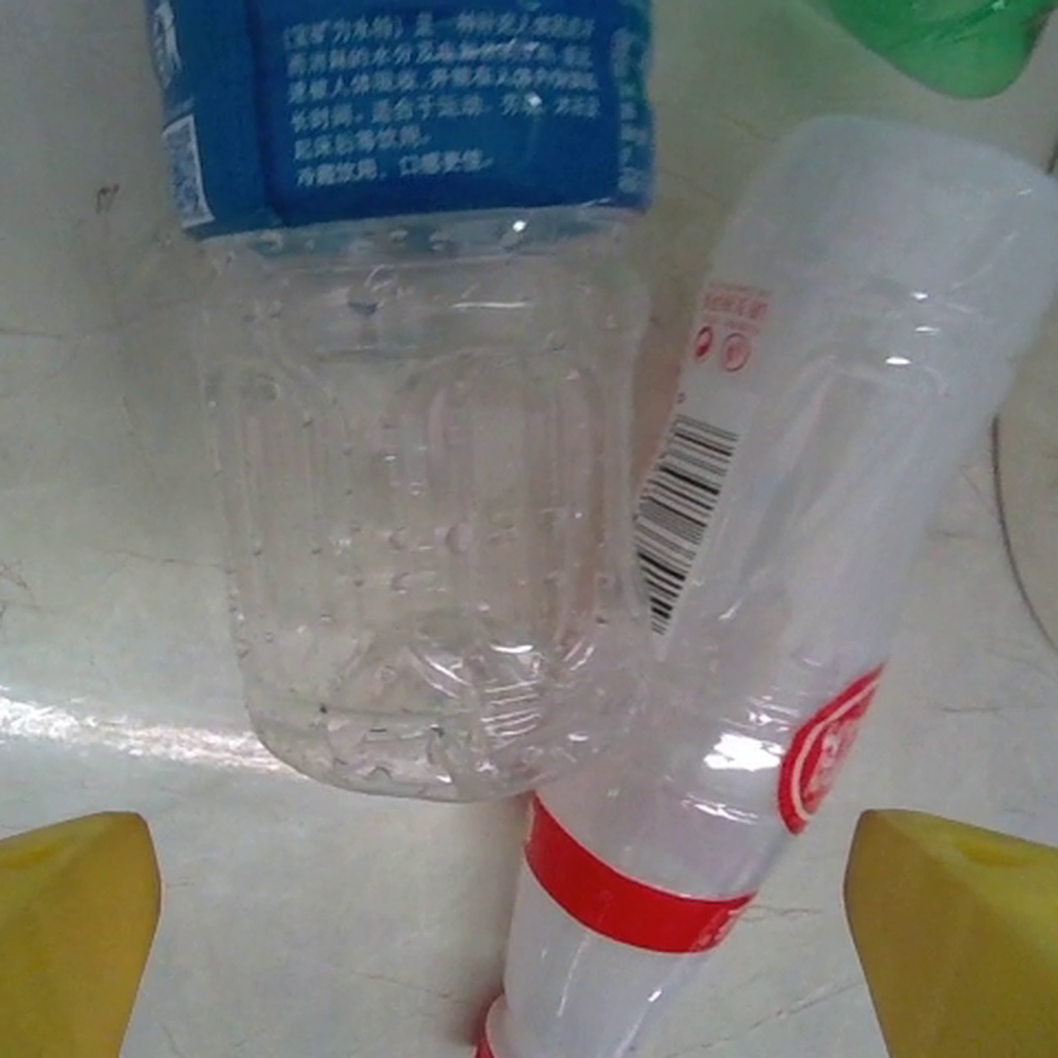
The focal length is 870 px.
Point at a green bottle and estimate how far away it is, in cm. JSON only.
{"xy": [959, 45], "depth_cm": 14.9}
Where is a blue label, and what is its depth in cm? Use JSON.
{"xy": [314, 111], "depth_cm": 8.8}
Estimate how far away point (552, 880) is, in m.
0.16
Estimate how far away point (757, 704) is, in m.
0.14
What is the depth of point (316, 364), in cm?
10.0
